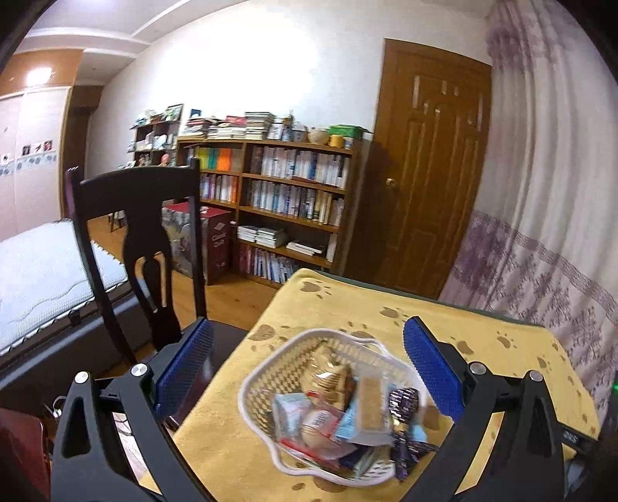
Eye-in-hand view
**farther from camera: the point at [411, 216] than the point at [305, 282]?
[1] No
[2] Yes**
[2]

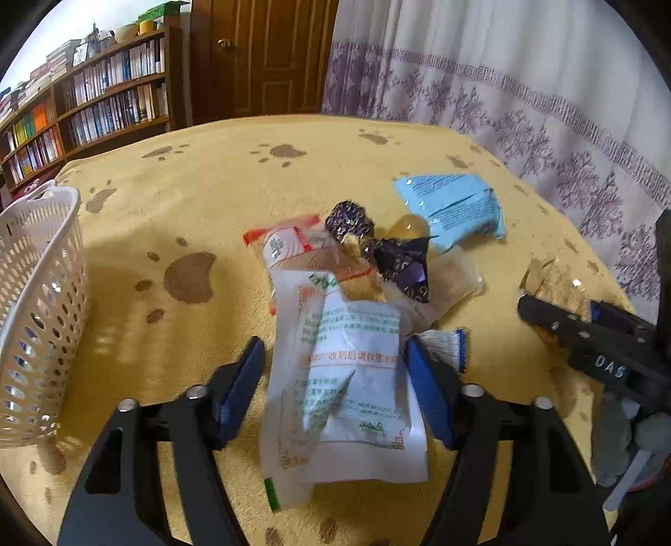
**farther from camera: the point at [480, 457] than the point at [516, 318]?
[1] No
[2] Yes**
[1]

